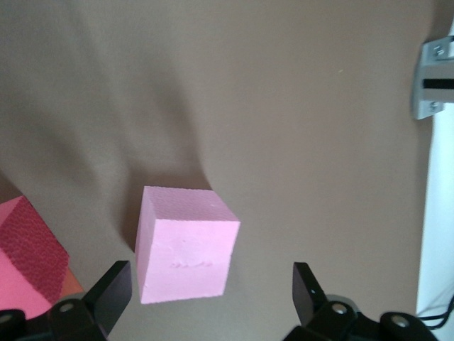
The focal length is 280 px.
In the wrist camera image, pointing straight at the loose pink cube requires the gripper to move up.
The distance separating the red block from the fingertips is 4 inches.
